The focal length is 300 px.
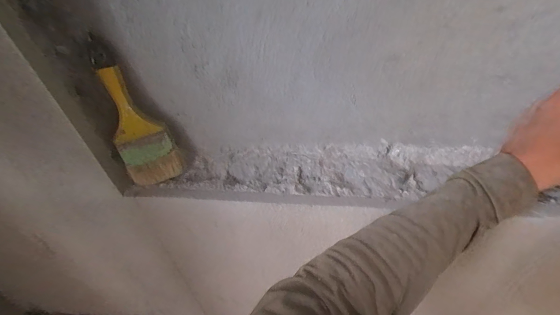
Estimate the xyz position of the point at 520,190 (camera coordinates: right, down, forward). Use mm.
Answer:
(219, 30, 269)

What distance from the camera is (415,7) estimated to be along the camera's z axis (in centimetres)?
31.5

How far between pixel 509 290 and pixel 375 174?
0.33 metres

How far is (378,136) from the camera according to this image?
16.87 inches

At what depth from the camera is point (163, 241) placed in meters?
0.57

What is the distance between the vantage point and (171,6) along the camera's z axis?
342 mm

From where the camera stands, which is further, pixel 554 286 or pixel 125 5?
pixel 554 286

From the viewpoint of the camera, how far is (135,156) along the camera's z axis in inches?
17.04

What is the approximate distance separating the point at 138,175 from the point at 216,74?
0.660 ft

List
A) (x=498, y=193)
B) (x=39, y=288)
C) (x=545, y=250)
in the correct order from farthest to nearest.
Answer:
1. (x=39, y=288)
2. (x=545, y=250)
3. (x=498, y=193)

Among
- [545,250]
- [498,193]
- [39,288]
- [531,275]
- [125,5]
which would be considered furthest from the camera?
[39,288]

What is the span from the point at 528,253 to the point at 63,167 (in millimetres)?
671

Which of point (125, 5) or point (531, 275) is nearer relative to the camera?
point (125, 5)

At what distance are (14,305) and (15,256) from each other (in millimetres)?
265

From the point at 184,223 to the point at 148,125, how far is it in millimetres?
175

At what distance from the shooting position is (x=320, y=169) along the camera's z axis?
17.97 inches

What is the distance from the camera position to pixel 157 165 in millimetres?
450

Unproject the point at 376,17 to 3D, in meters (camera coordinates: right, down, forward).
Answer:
(0.106, -0.154, 0.326)

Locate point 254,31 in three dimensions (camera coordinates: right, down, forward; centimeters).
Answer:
(-3.0, -14.7, 34.8)

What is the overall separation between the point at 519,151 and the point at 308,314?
0.25 metres

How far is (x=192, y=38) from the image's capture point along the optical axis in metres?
0.36

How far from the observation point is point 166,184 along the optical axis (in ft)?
1.53
